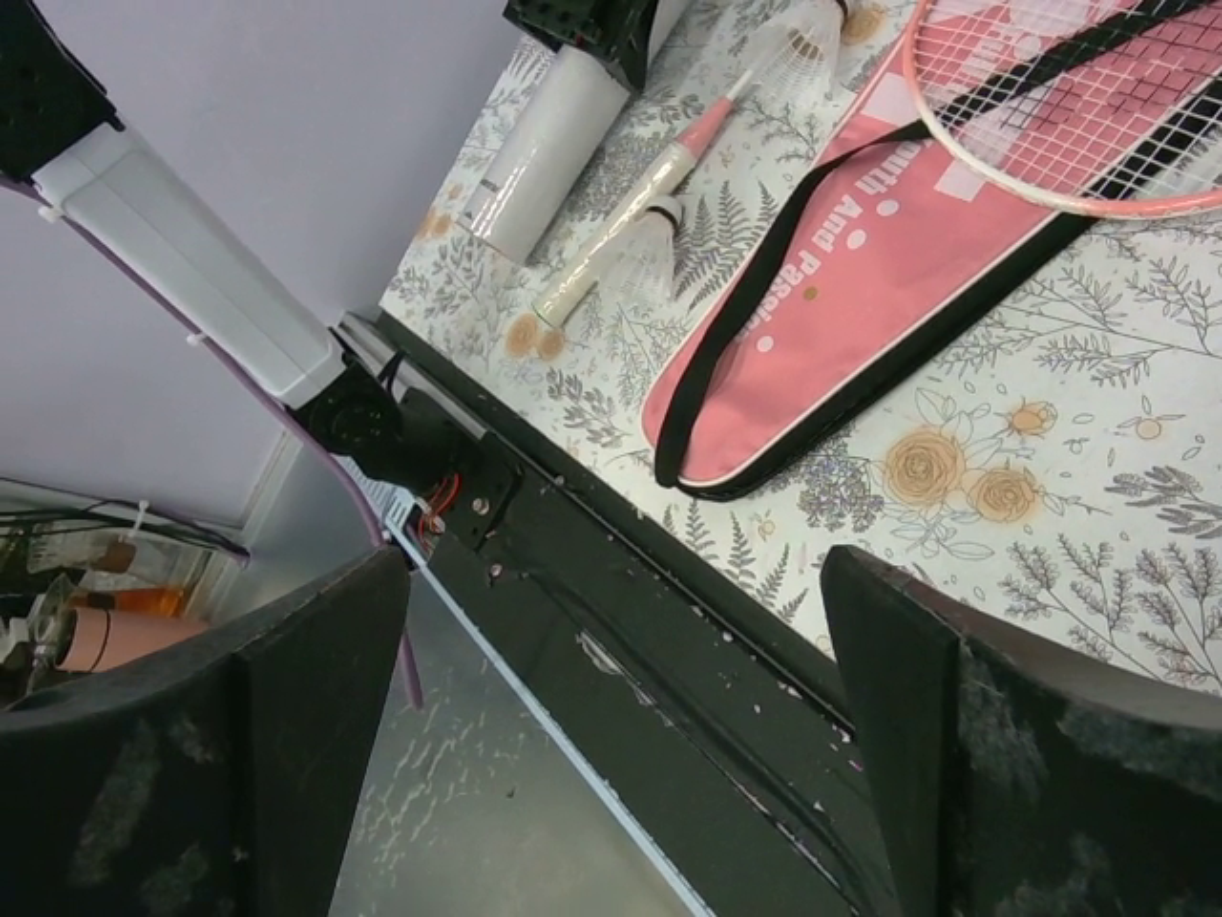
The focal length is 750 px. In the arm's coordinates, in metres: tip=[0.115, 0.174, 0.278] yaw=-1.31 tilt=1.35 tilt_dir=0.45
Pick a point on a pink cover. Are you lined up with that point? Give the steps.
Pink cover: at (902, 228)
Where the gripper would land if lowered vertically: (993, 687)
Error right in the image ≈ 0.006 m, ignoring height (the point only appears left of the landing spot because of the viewpoint)
Error up in the image ≈ 0.241 m
Image right, in the arm's axes = (cos(yaw), sin(yaw)) = (cos(-1.31), sin(-1.31)) = (0.258, -0.966)
Image up, in the arm's axes = (-sin(yaw), cos(yaw)) = (0.966, 0.258)
Move = error right * image right + error up * image up = 0.006 * (0.258, -0.966) + 0.241 * (0.966, 0.258) = (0.234, 0.056) m
New position = tip + move = (0.115, 0.174) + (0.234, 0.056) = (0.349, 0.230) m
Length of the move = sqrt(0.234^2 + 0.056^2) = 0.241 m
Lined up (within 0.02 m)? 0.241 >= 0.02, so no
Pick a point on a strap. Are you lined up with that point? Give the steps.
Strap: at (753, 285)
Where the gripper would land if lowered vertically: (993, 687)
Error right in the image ≈ -0.082 m
Error up in the image ≈ 0.239 m
Image right, in the arm's axes = (cos(yaw), sin(yaw)) = (cos(-1.31), sin(-1.31)) = (0.258, -0.966)
Image up, in the arm's axes = (-sin(yaw), cos(yaw)) = (0.966, 0.258)
Move = error right * image right + error up * image up = -0.082 * (0.258, -0.966) + 0.239 * (0.966, 0.258) = (0.210, 0.141) m
New position = tip + move = (0.115, 0.174) + (0.210, 0.141) = (0.325, 0.315) m
Length of the move = sqrt(0.210^2 + 0.141^2) = 0.253 m
Lined up (within 0.02 m)? 0.253 >= 0.02, so no
